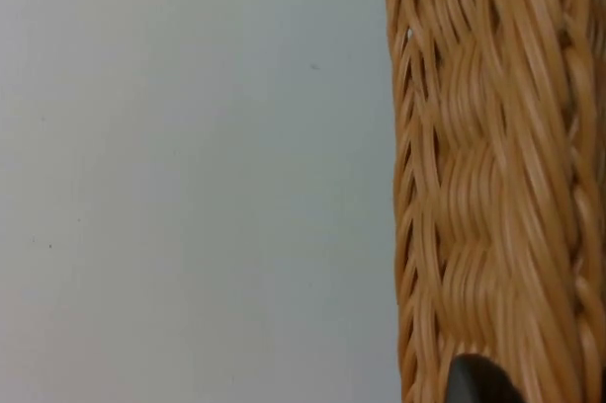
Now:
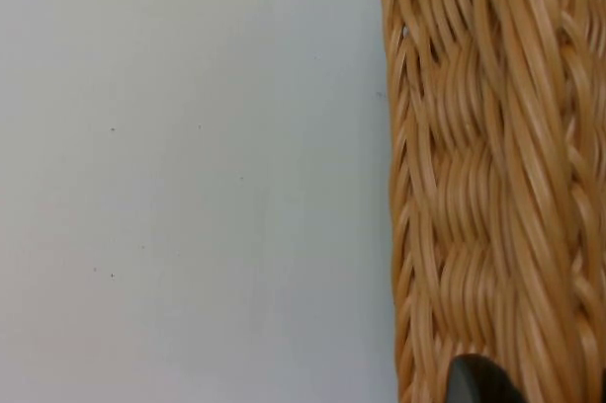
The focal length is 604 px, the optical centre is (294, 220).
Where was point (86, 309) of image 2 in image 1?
[17, 286]
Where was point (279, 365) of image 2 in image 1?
[217, 333]
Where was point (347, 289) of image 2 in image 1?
[286, 259]
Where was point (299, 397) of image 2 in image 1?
[240, 362]
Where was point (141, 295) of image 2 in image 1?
[72, 272]
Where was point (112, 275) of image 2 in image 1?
[42, 255]
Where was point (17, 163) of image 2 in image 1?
out of view
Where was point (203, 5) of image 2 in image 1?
[122, 10]
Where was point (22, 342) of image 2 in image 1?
out of view
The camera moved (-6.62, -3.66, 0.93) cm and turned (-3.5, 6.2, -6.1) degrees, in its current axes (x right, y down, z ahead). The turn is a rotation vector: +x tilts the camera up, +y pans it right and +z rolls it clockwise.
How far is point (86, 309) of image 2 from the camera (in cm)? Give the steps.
Same point in image 1: (17, 286)
Lens distortion: small
With the camera's turn undone = (17, 286) rotated by (3.5, -6.2, 6.1) degrees = (-69, 217)
Shift in x = -69 - 86 = -155 px
Pixels from centre = -69 - 294 = -363 px
Depth = (focal length * move right - pixels from centre * move ahead) / shift = (604 * (-6.62) - (-363) * 0.93) / (-155) = (-3998.48 - (-337.59)) / (-155) = -3660.89 / (-155) = 23.6 cm
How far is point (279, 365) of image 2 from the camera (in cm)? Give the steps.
Same point in image 1: (217, 333)
Lens distortion: small
With the camera's turn undone = (217, 333) rotated by (3.5, -6.2, 6.1) degrees = (141, 285)
Shift in x = 141 - 279 = -138 px
Pixels from centre = 141 - 294 = -153 px
Depth = (focal length * move right - pixels from centre * move ahead) / shift = (604 * (-6.62) - (-153) * 0.93) / (-138) = (-3998.48 - (-142.29)) / (-138) = -3856.19 / (-138) = 27.9 cm
